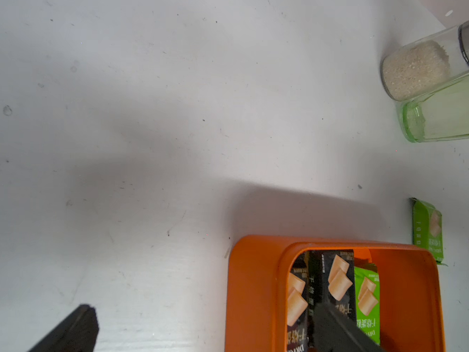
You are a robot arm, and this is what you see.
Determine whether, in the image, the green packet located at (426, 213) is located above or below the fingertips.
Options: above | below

above

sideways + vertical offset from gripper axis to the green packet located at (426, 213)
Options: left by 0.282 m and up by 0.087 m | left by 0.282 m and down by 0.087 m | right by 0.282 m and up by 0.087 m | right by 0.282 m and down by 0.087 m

right by 0.282 m and down by 0.087 m

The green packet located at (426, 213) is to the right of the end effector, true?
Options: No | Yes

Yes

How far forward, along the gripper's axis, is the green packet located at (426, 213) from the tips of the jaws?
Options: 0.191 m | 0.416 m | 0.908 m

0.191 m

